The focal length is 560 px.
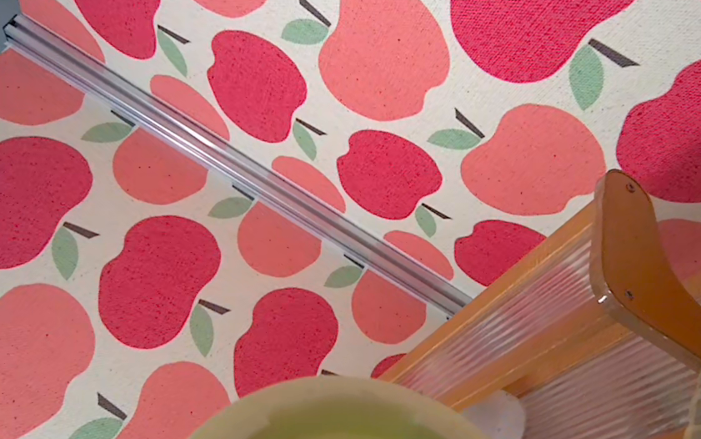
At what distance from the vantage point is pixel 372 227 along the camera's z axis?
0.878 meters

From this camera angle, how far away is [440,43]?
0.562 m

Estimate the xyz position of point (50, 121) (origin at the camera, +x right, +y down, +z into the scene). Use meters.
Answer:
(-0.432, -0.131, 0.842)

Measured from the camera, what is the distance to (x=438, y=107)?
62.4 cm

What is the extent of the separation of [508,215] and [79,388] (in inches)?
23.18

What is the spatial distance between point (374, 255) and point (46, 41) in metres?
0.572

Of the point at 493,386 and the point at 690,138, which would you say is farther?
the point at 690,138

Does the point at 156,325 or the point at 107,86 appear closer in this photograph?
the point at 156,325

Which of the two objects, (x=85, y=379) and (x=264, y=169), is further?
(x=264, y=169)

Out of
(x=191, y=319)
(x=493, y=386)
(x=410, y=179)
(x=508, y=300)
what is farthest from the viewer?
(x=191, y=319)

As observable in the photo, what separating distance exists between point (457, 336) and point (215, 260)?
45.5cm

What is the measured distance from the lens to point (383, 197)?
804 mm

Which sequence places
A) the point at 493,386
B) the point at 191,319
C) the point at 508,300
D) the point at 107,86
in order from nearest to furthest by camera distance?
1. the point at 493,386
2. the point at 508,300
3. the point at 191,319
4. the point at 107,86

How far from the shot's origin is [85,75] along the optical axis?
86.3 cm

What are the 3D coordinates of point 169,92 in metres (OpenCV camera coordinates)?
(-0.262, -0.173, 0.846)

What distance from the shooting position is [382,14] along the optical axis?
1.865 feet

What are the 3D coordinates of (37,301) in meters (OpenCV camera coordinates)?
(-0.406, 0.102, 0.751)

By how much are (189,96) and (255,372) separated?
15.15 inches

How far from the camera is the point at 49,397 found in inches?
28.19

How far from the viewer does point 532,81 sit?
54.0 cm

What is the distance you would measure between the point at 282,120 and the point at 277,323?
279mm

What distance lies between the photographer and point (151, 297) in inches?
31.43

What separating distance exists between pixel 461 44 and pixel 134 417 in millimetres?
591
